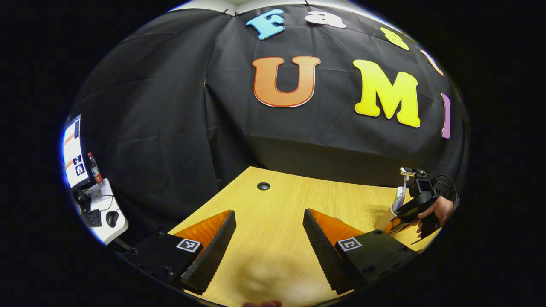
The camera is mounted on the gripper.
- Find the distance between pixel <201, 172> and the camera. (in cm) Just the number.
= 70.4
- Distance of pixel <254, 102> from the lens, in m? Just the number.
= 0.589
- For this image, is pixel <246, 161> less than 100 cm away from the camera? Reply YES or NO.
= YES.
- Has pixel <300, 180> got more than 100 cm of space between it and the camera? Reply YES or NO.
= NO.
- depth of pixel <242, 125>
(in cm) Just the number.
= 62.8
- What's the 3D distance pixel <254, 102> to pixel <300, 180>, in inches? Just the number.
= 17.7
